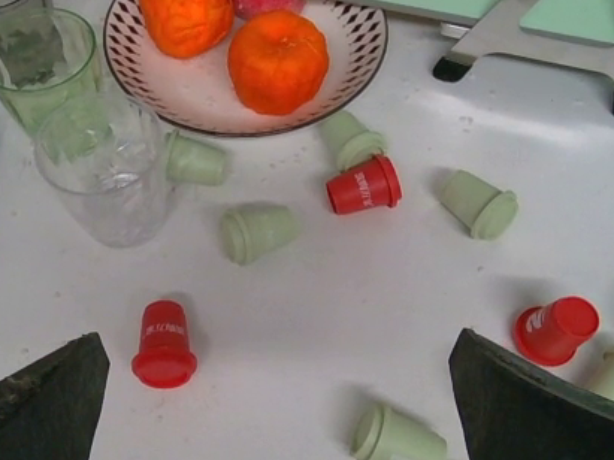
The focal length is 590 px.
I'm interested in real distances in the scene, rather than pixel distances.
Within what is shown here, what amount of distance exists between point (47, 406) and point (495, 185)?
0.37 meters

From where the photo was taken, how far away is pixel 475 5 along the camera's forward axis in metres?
0.43

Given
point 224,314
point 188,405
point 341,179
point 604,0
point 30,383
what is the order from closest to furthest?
point 30,383
point 188,405
point 224,314
point 341,179
point 604,0

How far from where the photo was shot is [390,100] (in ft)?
1.49

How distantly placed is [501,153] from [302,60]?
15.7cm

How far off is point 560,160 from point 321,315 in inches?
8.28

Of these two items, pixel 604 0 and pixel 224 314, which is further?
pixel 604 0

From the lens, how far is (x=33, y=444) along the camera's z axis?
3.88 inches

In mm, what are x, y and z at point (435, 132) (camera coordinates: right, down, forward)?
(91, -70, 440)

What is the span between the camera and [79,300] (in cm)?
35.2

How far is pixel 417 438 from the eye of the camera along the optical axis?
0.981 ft

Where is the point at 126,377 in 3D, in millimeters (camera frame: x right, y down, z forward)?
(-106, 86, 329)

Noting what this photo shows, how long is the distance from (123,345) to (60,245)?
85 mm

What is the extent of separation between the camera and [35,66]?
1.278ft

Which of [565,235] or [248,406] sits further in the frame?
[565,235]

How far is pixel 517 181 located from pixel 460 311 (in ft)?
0.37

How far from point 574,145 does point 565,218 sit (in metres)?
0.07

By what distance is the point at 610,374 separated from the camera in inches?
13.04

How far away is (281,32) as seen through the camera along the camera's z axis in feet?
1.32

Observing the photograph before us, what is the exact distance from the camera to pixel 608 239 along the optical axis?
40.4cm

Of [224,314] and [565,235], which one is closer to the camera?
[224,314]

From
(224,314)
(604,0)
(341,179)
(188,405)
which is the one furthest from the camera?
(604,0)

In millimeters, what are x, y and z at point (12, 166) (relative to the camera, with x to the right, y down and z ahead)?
(-210, -46, 400)
